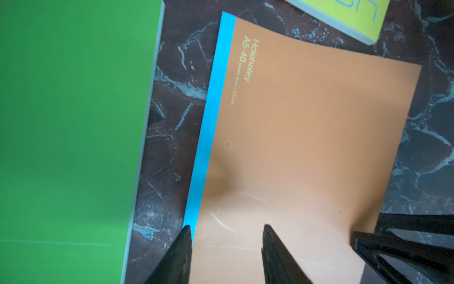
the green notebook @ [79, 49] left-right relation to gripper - Left.
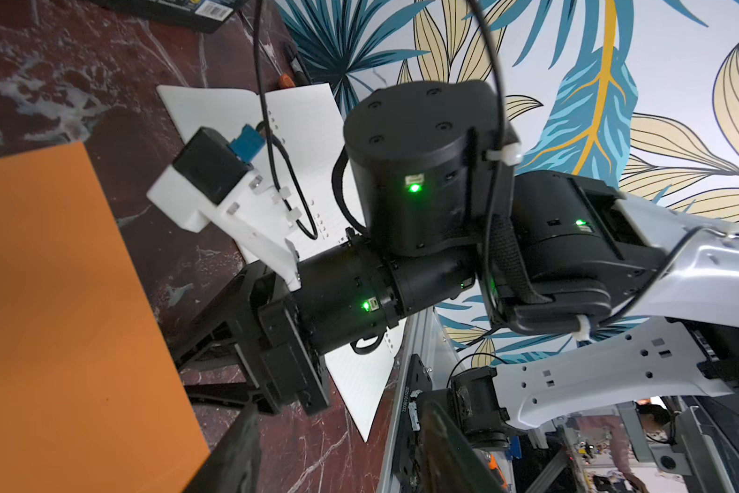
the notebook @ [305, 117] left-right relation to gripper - Left.
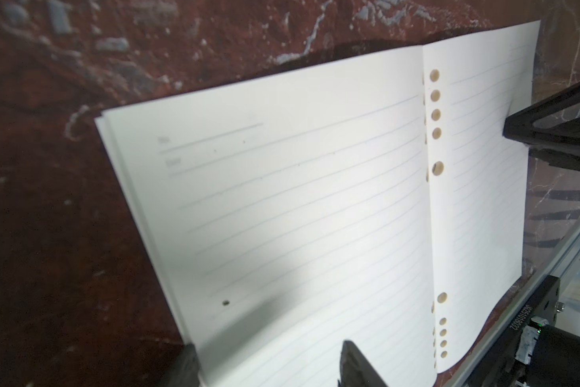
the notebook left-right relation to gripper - Right.
